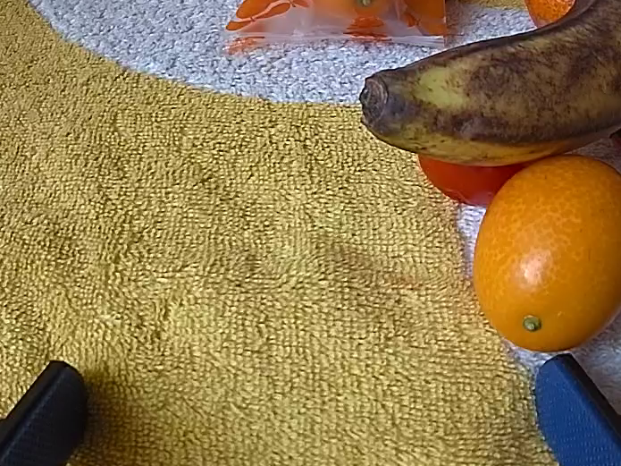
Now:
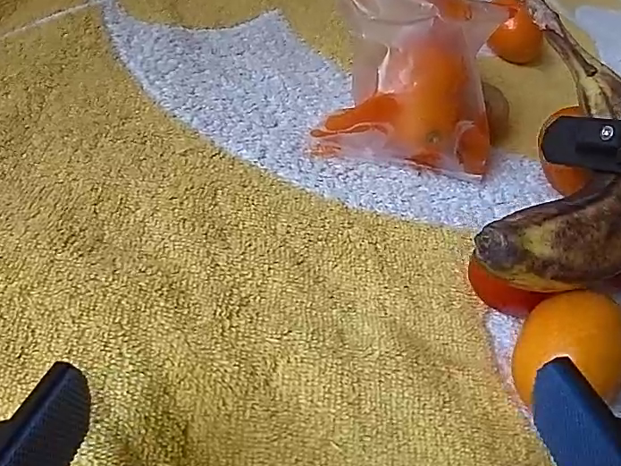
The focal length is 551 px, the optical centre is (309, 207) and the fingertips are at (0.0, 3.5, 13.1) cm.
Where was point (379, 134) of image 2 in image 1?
[302, 9]
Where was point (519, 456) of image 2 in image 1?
[500, 408]
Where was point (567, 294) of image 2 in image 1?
[537, 165]
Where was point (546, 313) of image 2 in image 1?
[510, 195]
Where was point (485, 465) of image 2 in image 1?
[445, 425]
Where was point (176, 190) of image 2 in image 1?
[73, 125]
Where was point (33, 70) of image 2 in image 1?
out of view
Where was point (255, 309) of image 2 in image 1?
[147, 246]
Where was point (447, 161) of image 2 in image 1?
[393, 26]
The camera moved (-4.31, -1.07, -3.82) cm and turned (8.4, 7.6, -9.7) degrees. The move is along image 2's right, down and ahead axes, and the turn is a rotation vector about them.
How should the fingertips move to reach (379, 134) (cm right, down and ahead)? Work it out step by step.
Match in image 1: (302, 9)
Lens distortion: small
Corrected for the turn = (302, 9) rotated by (-8.4, -7.6, 9.7) degrees = (256, 91)
Shift in x = 256 − 379 = -123 px
Pixels from centre = 256 − 309 = -53 px
Depth = (focal length × move right − pixels from centre × move ahead) / shift = (551 × (-4.31) − (-53) × (-3.82)) / (-123) = (-2374.81 − 202.46) / (-123) = -2577.27 / (-123) = 21.0 cm
Right of the camera = (x − centre x) × depth / focal length = (379 − 309) × 21.0 / 551 = 2.7 cm
Down from the camera = (y − centre y) × depth / focal length = (134 − 207) × 21.0 / 551 = -2.8 cm
Offset = (right, down, depth) − fingertips = (2.7, -2.8, 21.0) − (0.0, 3.5, 13.1) = (2.7, -6.3, 7.9) cm
If I closed now, would that point be between the fingertips? no
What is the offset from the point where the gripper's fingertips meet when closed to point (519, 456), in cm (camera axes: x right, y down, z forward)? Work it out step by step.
Match in image 1: (500, 408)
Lens distortion: too large to triangulate
Depth by eye ≈ 14.0 cm
Right of the camera ≈ 6.1 cm
Down from the camera ≈ 7.2 cm
Offset = (right, down, depth) − fingertips = (6.1, 7.2, 14.0) − (0.0, 3.5, 13.1) = (6.1, 3.7, 0.9) cm
If I closed now, would that point be between the fingertips? no
